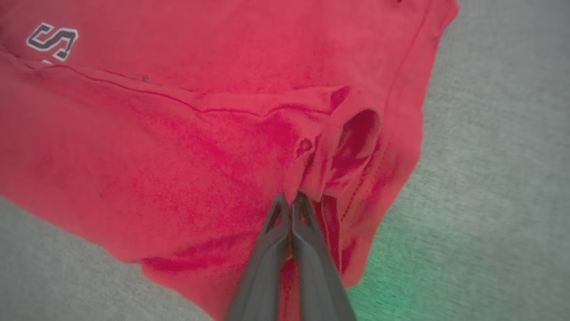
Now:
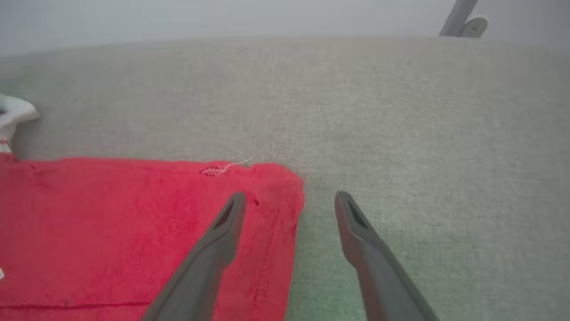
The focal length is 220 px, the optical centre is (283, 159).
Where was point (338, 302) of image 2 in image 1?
[471, 275]
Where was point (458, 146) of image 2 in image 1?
out of view
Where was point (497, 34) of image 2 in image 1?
out of view
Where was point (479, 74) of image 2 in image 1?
out of view
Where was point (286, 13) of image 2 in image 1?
out of view
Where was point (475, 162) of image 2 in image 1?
out of view
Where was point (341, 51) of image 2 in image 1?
out of view
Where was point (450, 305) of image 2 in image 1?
out of view
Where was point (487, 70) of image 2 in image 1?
out of view
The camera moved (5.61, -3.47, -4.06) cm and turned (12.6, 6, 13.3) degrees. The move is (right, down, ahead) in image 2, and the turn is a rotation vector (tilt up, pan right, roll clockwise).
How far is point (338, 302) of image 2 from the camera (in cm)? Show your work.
In image 1: (471, 275)
Lens distortion: too large to triangulate
Depth ≈ 13.7 cm
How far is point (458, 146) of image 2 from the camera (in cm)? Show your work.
In image 1: out of view, so can't triangulate
Depth ≈ 17.4 cm
